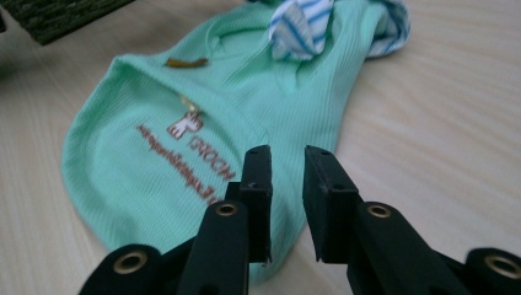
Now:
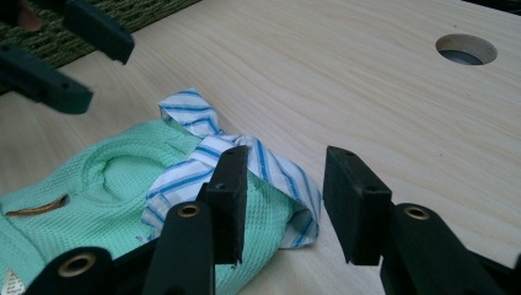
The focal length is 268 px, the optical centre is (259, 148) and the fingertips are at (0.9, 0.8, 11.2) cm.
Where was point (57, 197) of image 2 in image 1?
[197, 57]
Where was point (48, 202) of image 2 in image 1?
[193, 59]
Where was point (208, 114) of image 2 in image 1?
out of view
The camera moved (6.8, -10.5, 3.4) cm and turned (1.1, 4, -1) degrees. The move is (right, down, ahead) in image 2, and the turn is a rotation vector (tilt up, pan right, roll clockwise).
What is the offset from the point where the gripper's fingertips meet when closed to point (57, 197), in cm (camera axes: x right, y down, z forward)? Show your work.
Same point in image 1: (197, 57)
Lens distortion: small
Corrected for the turn = (197, 57) rotated by (-1.1, -4, 1) degrees = (179, 60)
Parallax in y = 60 - 197 = -137 px
Pixels from centre = 60 - 148 = -88 px
Depth = (focal length * move down - pixels from centre * move ahead) / parallax = (268 * (-10.5) - (-88) * 3.4) / (-137) = (-2814 - (-299.2)) / (-137) = -2514.8 / (-137) = 18.4 cm
Right of the camera ≈ -14.1 cm
Down from the camera ≈ 3.4 cm
Offset = (right, down, depth) - fingertips = (-14.1, 3.4, 18.4) - (0.9, 0.8, 11.2) = (-15.0, 2.6, 7.2) cm
If I closed now, would that point be between the fingertips? no
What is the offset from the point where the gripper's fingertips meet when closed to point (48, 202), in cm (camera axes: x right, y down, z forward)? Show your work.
Same point in image 1: (193, 59)
Lens distortion: small
Corrected for the turn = (193, 59) rotated by (-1.1, -4, 1) degrees = (175, 62)
Parallax in y = 62 - 202 = -140 px
Pixels from centre = 62 - 148 = -86 px
Depth = (focal length * move down - pixels from centre * move ahead) / parallax = (268 * (-10.5) - (-86) * 3.4) / (-140) = (-2814 - (-292.4)) / (-140) = -2521.6 / (-140) = 18.0 cm
Right of the camera ≈ -14.4 cm
Down from the camera ≈ 3.7 cm
Offset = (right, down, depth) - fingertips = (-14.4, 3.7, 18.0) - (0.9, 0.8, 11.2) = (-15.3, 2.9, 6.8) cm
If I closed now, would that point be between the fingertips? no
